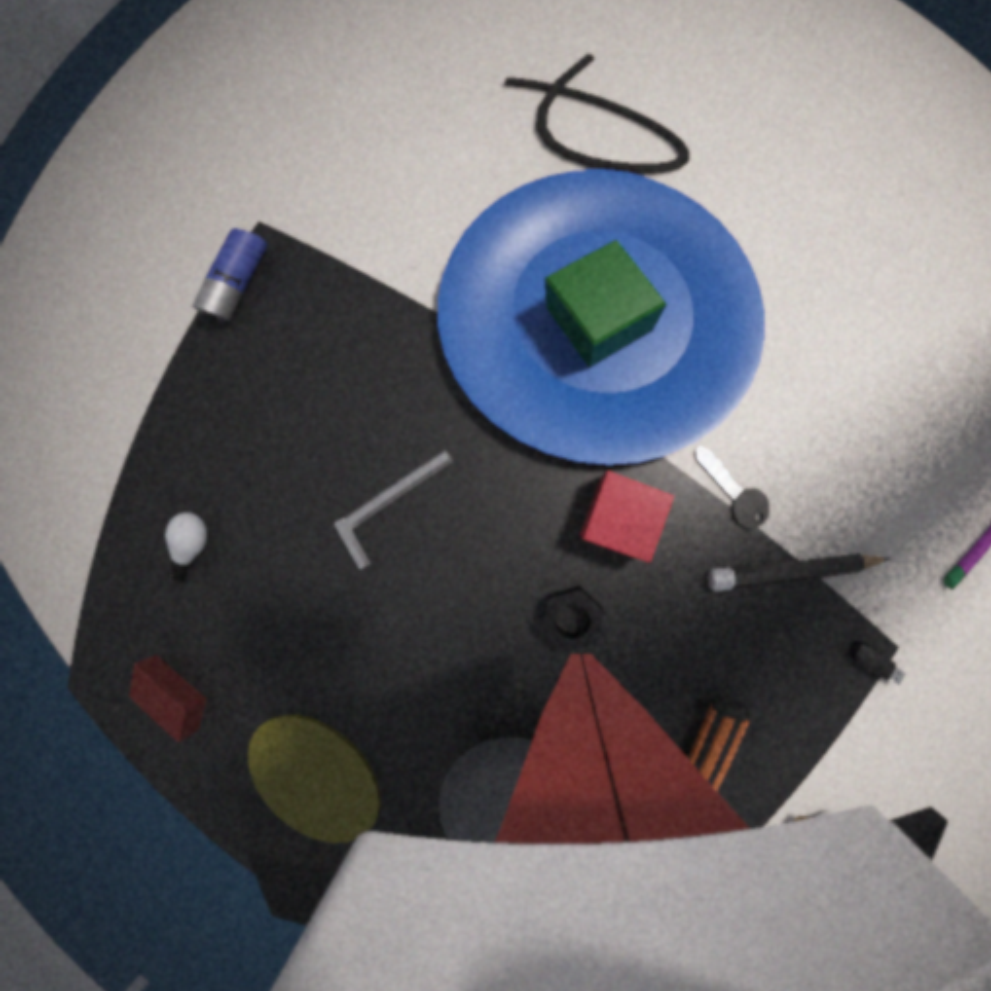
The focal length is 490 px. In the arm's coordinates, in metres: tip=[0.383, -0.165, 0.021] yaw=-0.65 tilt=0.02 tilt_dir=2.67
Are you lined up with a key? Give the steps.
Key: at (740, 497)
Where the gripper would land: (574, 617)
Offset right in the picture ≈ 0.079 m
Offset up in the picture ≈ 0.058 m
Picture right, in the arm's axes = (cos(yaw), sin(yaw)) = (cos(-0.65), sin(-0.65)) = (0.796, -0.605)
Picture up, in the arm's axes = (-sin(yaw), cos(yaw)) = (0.605, 0.796)
Move = offset right · picture right + offset up · picture up = 0.079 · (0.796, -0.605) + 0.058 · (0.605, 0.796) = (0.098, -0.002) m
New position = tip + move = (0.383, -0.165) + (0.098, -0.002) = (0.481, -0.167) m
Length of the move = √(0.098² + (-0.002)²) = 0.098 m
Lined up (within 0.02 m)? 0.098 ≥ 0.02, so no
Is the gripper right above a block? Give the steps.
Block: at (627, 516)
Where the gripper would land: (574, 617)
Offset right in the picture ≈ 0.021 m
Offset up in the picture ≈ 0.049 m
Picture right, in the arm's axes = (cos(yaw), sin(yaw)) = (cos(-0.65), sin(-0.65)) = (0.796, -0.605)
Picture up, in the arm's axes = (-sin(yaw), cos(yaw)) = (0.605, 0.796)
Move = offset right · picture right + offset up · picture up = 0.021 · (0.796, -0.605) + 0.049 · (0.605, 0.796) = (0.046, 0.026) m
New position = tip + move = (0.383, -0.165) + (0.046, 0.026) = (0.429, -0.139) m
Length of the move = √(0.046² + 0.026²) = 0.053 m
Lined up (within 0.02 m)? 0.053 ≥ 0.02, so no
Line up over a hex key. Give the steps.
Hex key: at (384, 501)
Where the gripper would land: (574, 617)
Offset right in the picture ≈ -0.089 m
Offset up in the picture ≈ 0.054 m
Picture right, in the arm's axes = (cos(yaw), sin(yaw)) = (cos(-0.65), sin(-0.65)) = (0.796, -0.605)
Picture up, in the arm's axes = (-sin(yaw), cos(yaw)) = (0.605, 0.796)
Move = offset right · picture right + offset up · picture up = -0.089 · (0.796, -0.605) + 0.054 · (0.605, 0.796) = (-0.038, 0.097) m
New position = tip + move = (0.383, -0.165) + (-0.038, 0.097) = (0.345, -0.068) m
Length of the move = √((-0.038)² + 0.097²) = 0.104 m
Lined up before moving (within 0.02 m)? 0.104 ≥ 0.02, so no
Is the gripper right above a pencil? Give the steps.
Pencil: at (791, 571)
Where the gripper would land: (574, 617)
Offset right in the picture ≈ 0.104 m
Offset up in the picture ≈ 0.023 m
Picture right, in the arm's axes = (cos(yaw), sin(yaw)) = (cos(-0.65), sin(-0.65)) = (0.796, -0.605)
Picture up, in the arm's axes = (-sin(yaw), cos(yaw)) = (0.605, 0.796)
Move = offset right · picture right + offset up · picture up = 0.104 · (0.796, -0.605) + 0.023 · (0.605, 0.796) = (0.097, -0.045) m
New position = tip + move = (0.383, -0.165) + (0.097, -0.045) = (0.480, -0.210) m
Length of the move = √(0.097² + (-0.045)²) = 0.107 m
Lined up (within 0.02 m)? 0.107 ≥ 0.02, so no
